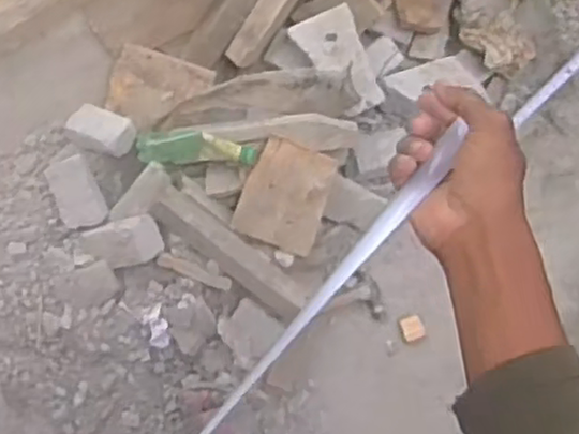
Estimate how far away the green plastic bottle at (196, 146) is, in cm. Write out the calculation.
Endpoints: (135, 149), (255, 147)
Physical size ≈ 22.0 cm
Size in pixels = √((255 - 135)² + (149 - 147)²) = 120 px
Focal length ≈ 740 px
Distance from the camera = focal length × physical size / size in pixels = 740 × 22.0 / 120 = 135.7 cm
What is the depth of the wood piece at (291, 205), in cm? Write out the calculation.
Endpoints: (304, 147), (266, 246)
Physical size ≈ 19.2 cm
Size in pixels = √((304 - 266)² + (246 - 147)²) = 106 px
Distance from the camera = focal length × physical size / size in pixels = 740 × 19.2 / 106 = 134.0 cm
